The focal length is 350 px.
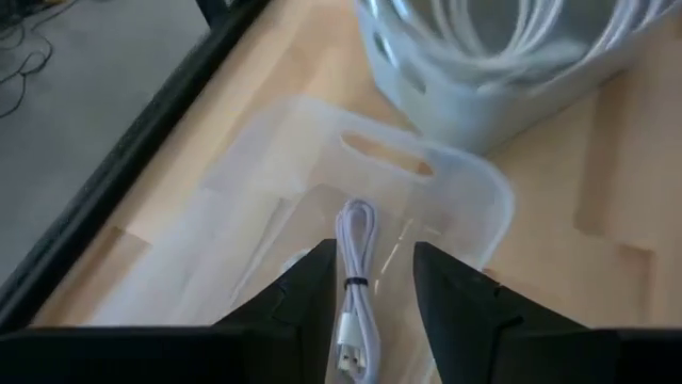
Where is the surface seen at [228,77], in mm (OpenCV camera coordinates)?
(-107, -109, 317)

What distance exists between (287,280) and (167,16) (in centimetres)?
234.5

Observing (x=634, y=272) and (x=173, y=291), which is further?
(x=173, y=291)

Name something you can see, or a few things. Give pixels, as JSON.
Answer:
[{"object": "clear plastic bin", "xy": [468, 175]}]

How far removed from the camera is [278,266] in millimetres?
228

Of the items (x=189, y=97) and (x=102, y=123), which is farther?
(x=102, y=123)

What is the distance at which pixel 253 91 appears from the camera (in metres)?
0.30

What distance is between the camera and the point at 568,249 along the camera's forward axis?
201 mm

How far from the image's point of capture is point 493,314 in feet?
0.20

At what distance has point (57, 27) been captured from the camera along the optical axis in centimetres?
207.6

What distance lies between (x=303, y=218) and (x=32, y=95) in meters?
2.32

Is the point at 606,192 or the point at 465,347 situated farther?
the point at 606,192

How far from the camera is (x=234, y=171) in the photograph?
0.27 metres

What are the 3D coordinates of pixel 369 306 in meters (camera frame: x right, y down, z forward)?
(0.015, 0.065, 0.203)

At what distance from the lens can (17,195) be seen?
150.6cm

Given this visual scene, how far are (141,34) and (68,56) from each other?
1.432 feet

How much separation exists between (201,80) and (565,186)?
0.996ft

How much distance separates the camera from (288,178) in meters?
0.26
